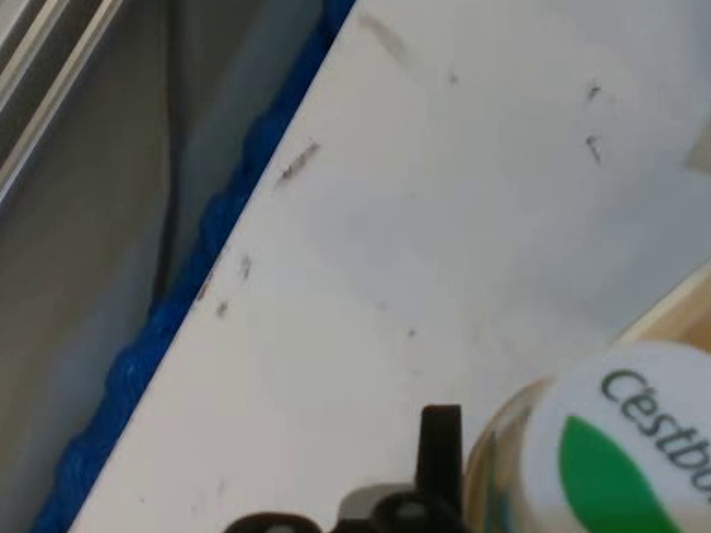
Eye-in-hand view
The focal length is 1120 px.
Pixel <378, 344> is 0 cm above the tabletop.
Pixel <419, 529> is 21 cm above the tabletop.
